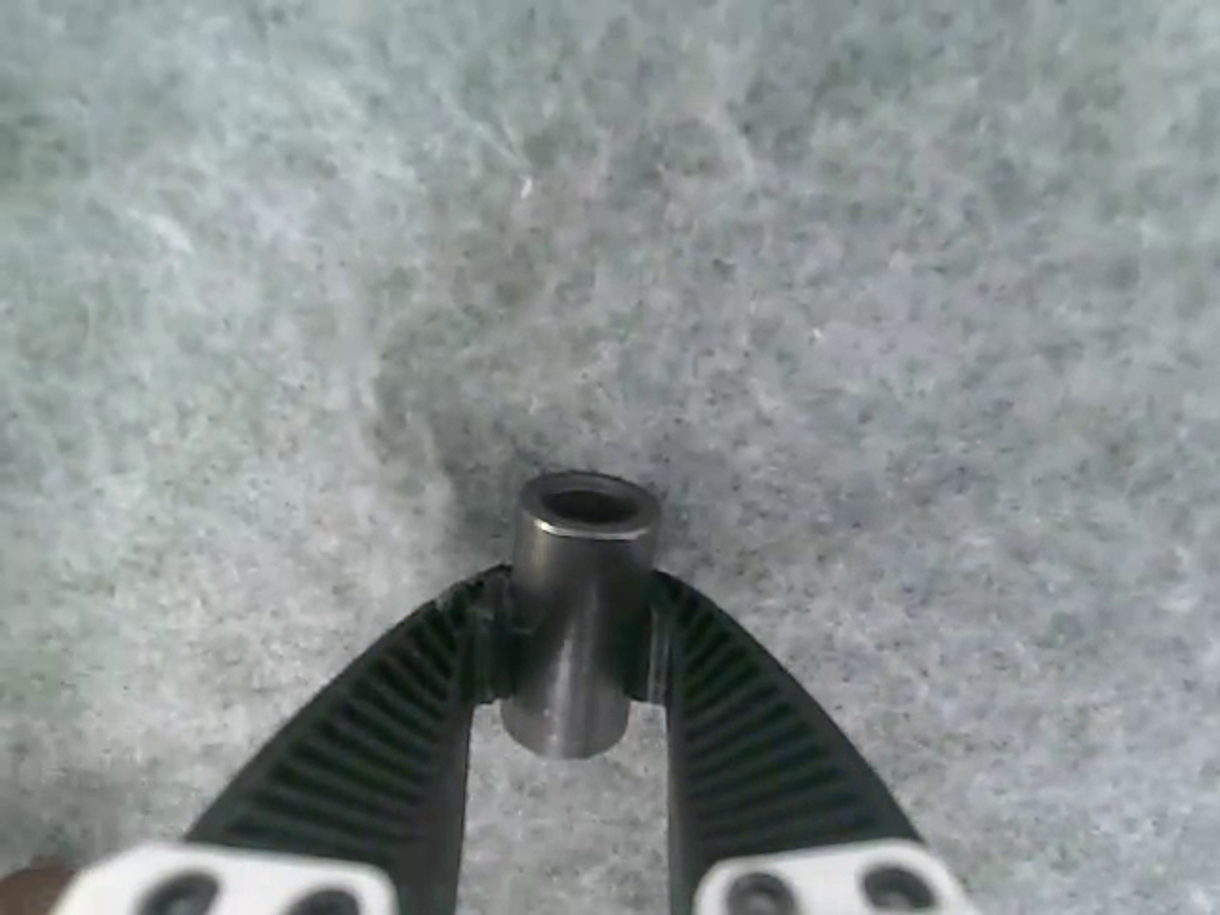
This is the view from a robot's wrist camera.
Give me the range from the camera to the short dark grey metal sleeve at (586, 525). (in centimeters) The depth is 10.9 cm.
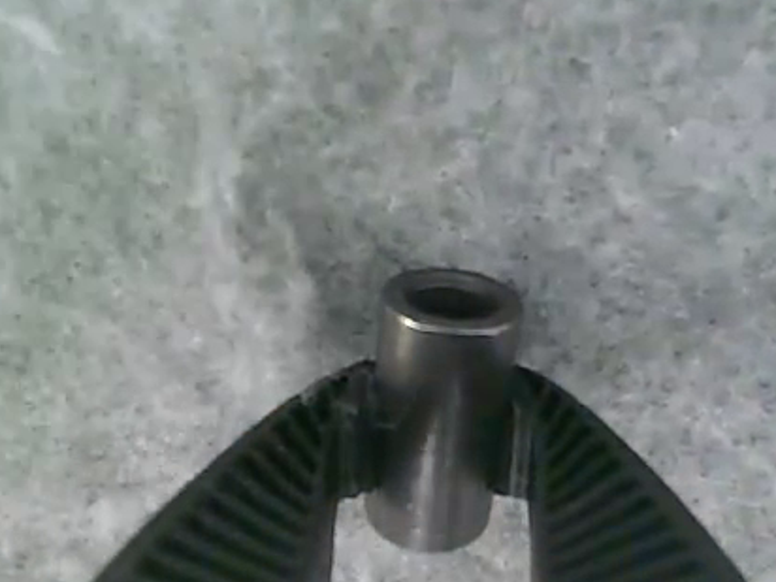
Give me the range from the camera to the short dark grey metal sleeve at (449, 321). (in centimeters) The depth is 10.8 cm.
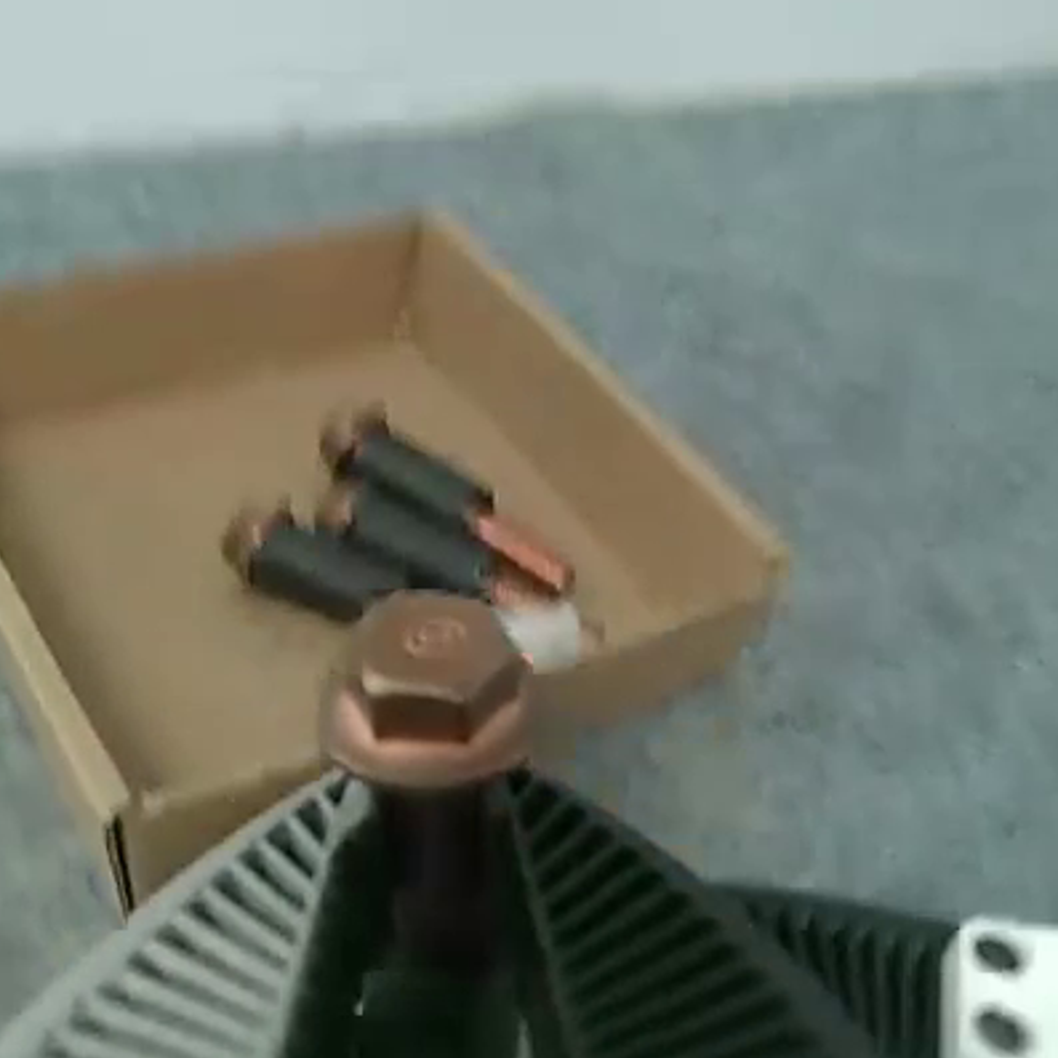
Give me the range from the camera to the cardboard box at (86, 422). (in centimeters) The depth is 31.5 cm.
